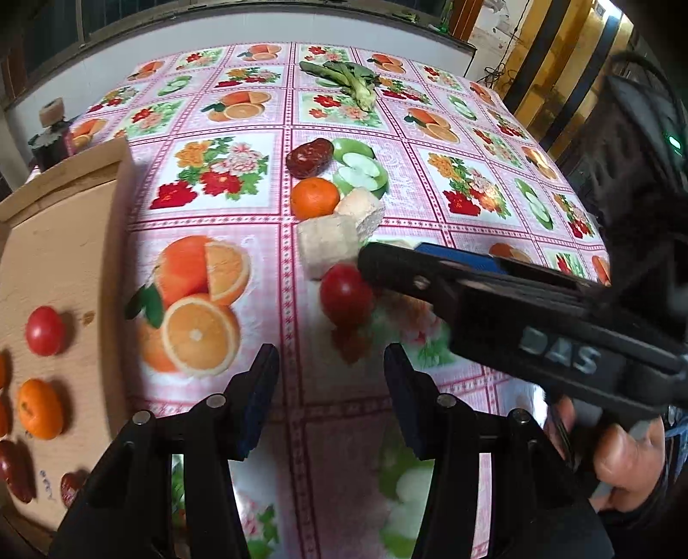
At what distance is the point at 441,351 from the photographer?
0.485ft

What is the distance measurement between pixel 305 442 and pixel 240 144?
0.773 feet

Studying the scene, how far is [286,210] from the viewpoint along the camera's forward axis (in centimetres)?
17.9

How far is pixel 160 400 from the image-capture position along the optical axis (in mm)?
108

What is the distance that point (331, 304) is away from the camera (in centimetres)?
12.9

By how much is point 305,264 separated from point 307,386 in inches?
2.48

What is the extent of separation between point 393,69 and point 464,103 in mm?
153

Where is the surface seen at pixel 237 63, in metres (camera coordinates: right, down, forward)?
(-0.163, -0.380, 0.322)

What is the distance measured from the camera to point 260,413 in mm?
84

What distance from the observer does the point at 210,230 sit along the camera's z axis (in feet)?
0.53

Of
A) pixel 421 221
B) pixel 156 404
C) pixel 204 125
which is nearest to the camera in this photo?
pixel 156 404

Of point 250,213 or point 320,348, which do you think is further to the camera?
point 250,213

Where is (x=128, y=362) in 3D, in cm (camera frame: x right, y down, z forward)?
(-11.4, 4.5, 11.2)

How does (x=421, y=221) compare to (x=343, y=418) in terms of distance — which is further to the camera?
(x=421, y=221)

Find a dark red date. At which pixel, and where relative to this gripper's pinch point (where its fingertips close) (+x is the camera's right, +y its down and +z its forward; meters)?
(308, 158), offset (-0.016, -0.125, 0.047)

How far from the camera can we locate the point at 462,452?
5.3cm

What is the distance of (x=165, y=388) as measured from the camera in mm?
112

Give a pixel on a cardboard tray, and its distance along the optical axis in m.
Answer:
(116, 207), 0.125 m

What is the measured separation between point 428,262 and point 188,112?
313mm

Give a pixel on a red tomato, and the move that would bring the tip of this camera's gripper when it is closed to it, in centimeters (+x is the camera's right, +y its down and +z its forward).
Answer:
(346, 297), offset (0.8, -2.8, -0.5)
